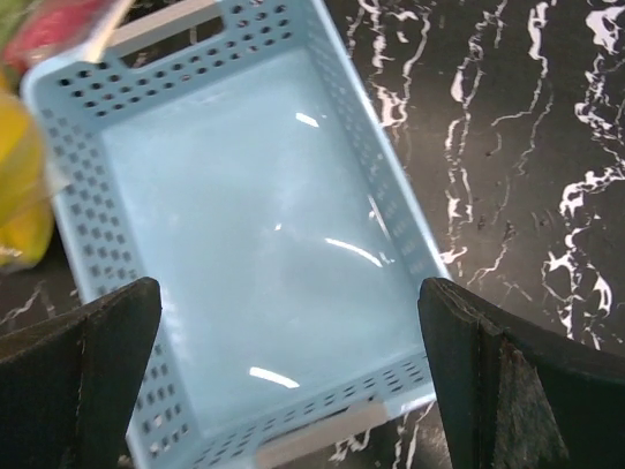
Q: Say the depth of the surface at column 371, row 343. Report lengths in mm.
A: 338
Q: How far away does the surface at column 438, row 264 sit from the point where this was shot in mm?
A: 264
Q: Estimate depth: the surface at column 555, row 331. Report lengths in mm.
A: 333
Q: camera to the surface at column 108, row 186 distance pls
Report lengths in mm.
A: 361
